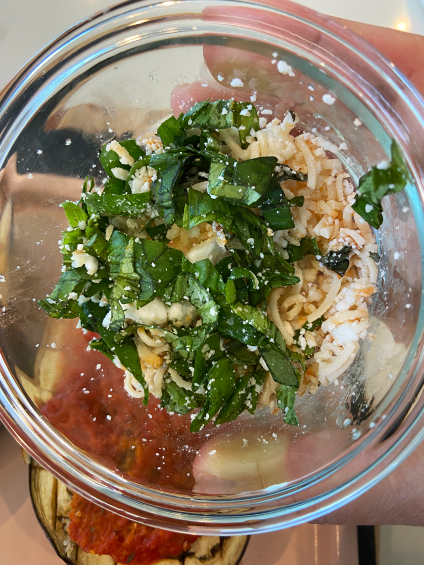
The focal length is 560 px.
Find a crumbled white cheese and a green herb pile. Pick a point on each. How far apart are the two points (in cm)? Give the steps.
Crumbled white cheese: at (147, 312), depth ≈ 15.7 cm
Green herb pile: at (188, 280), depth ≈ 15.7 cm
Offset in the image plane ≈ 1.5 cm
Depth offset = 15.7 − 15.7 = 0.0 cm
Distance = √(offset in the image plane² + depth offset²) = √(1.5² + 0.0²) = 1.5 cm
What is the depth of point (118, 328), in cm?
15.8
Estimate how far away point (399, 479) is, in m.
0.19
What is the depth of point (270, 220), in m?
0.15
